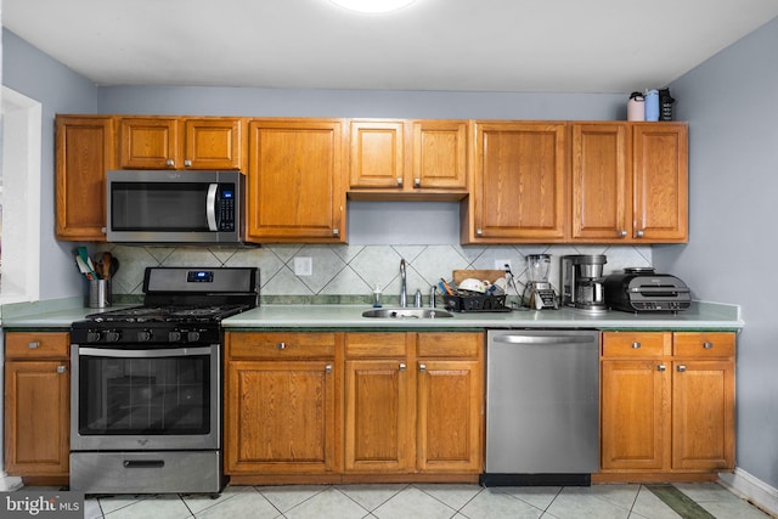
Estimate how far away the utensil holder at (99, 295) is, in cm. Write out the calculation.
Edge pixels: (98, 278), (98, 308)
Actual size ≈ 19.7 cm
Apparent size = 308 - 278 = 30 px
Focal length ≈ 440 px
Distance = focal length × actual size / apparent size = 440 × 19.7 / 30 = 288.9 cm
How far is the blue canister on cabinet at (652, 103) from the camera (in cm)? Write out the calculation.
Edge pixels: (652, 89), (652, 121)
Actual size ≈ 20.6 cm
Apparent size = 121 - 89 = 32 px
Distance = focal length × actual size / apparent size = 440 × 20.6 / 32 = 283.2 cm
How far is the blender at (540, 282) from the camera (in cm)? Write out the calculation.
Edge pixels: (537, 253), (540, 309)
Actual size ≈ 38.1 cm
Apparent size = √((540 - 537)² + (309 - 253)²) = 56 px
Distance = focal length × actual size / apparent size = 440 × 38.1 / 56 = 299.4 cm
